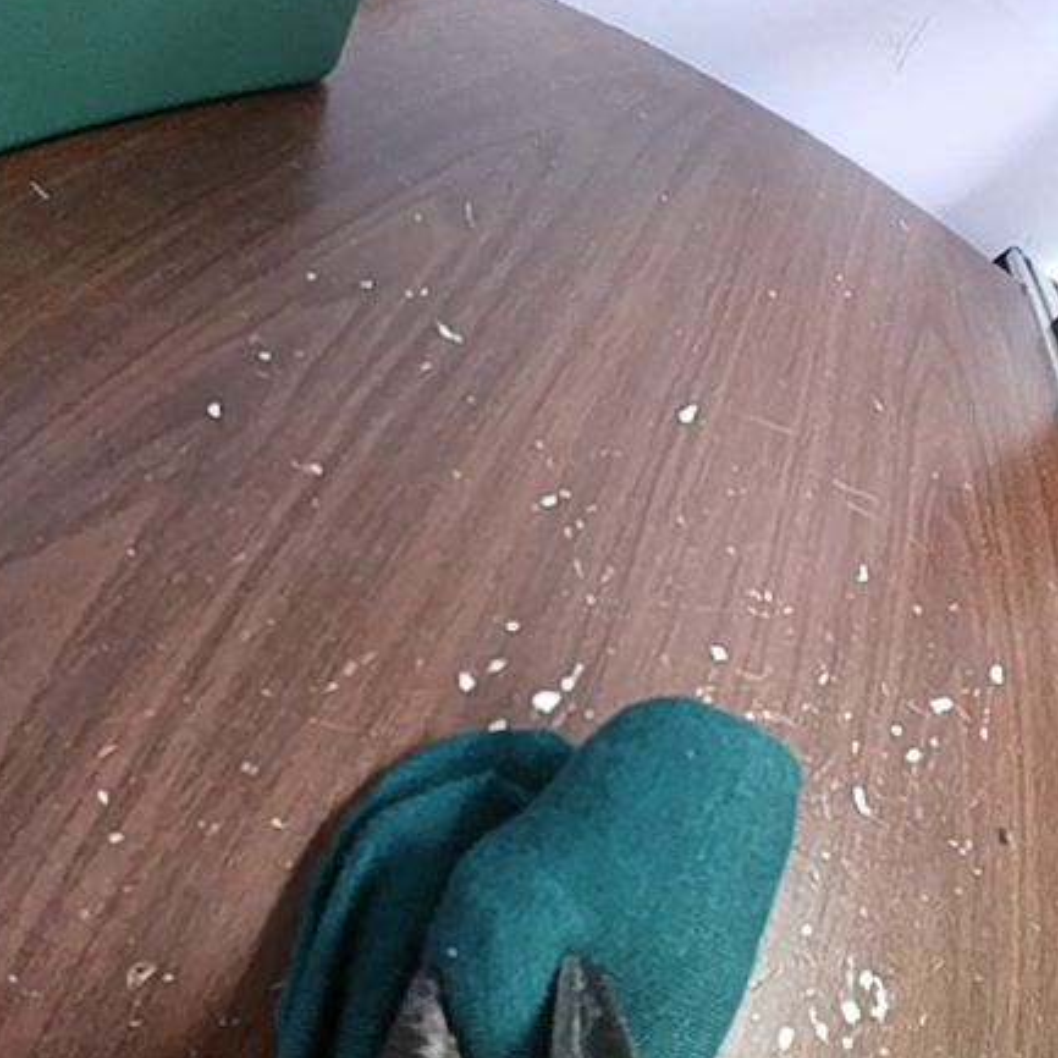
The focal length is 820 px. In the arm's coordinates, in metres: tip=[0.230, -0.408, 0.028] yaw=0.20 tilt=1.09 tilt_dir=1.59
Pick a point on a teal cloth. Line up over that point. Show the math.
Teal cloth: pixel (516, 851)
Going straight down, the gripper lands at: (506, 1002)
Gap right in the picture ≈ 0.000 m
Gap up in the picture ≈ 0.018 m
Picture right, in the arm's axes = (cos(yaw), sin(yaw)) = (cos(0.20), sin(0.20)) = (0.980, 0.199)
Picture up, in the arm's axes = (-sin(yaw), cos(yaw)) = (-0.199, 0.980)
Move = gap right * picture right + gap up * picture up = 0.000 * (0.980, 0.199) + 0.018 * (-0.199, 0.980) = (-0.004, 0.018) m
Goal = tip + move = (0.230, -0.408) + (-0.004, 0.018) = (0.226, -0.390) m
Distance to move = sqrt((-0.004)^2 + 0.018^2) = 0.018 m
Lined up before the move (within 0.02 m)? 0.018 < 0.02, so yes
